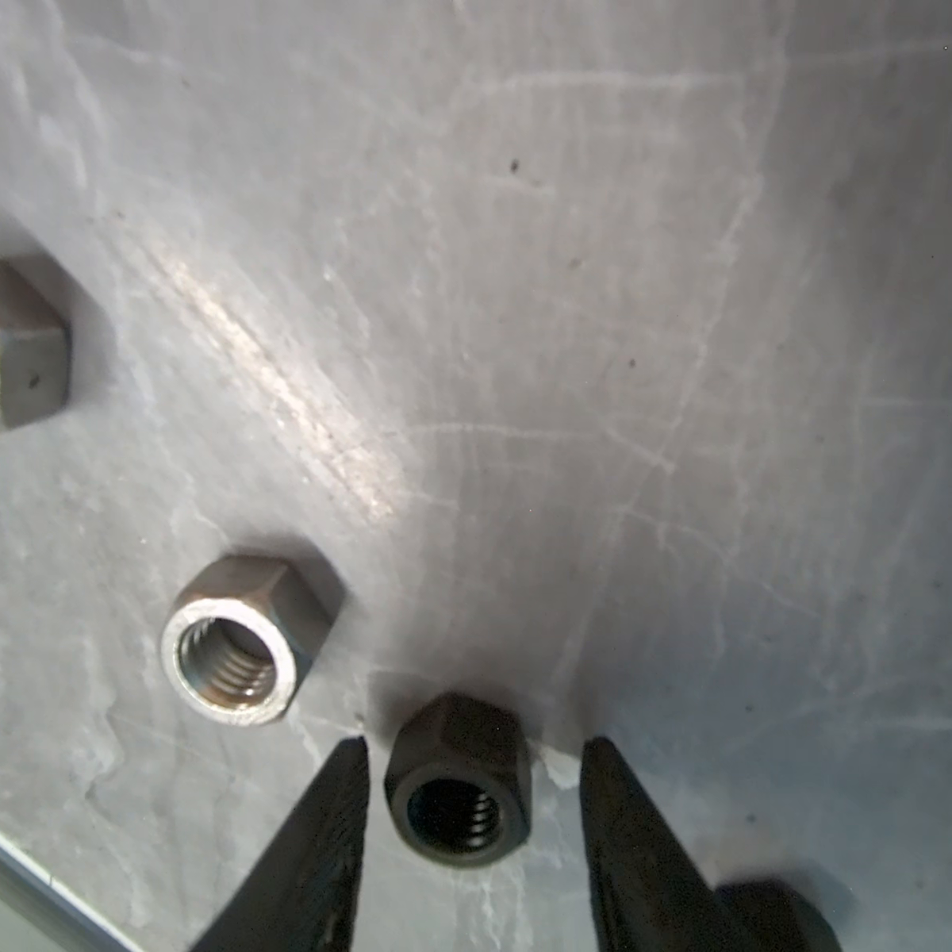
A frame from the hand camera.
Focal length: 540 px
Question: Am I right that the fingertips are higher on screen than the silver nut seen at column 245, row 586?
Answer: no

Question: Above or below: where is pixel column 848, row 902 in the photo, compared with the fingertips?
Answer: below

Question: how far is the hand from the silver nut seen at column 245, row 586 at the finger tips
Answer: 4.9 centimetres

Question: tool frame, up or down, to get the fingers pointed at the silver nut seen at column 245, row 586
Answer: up

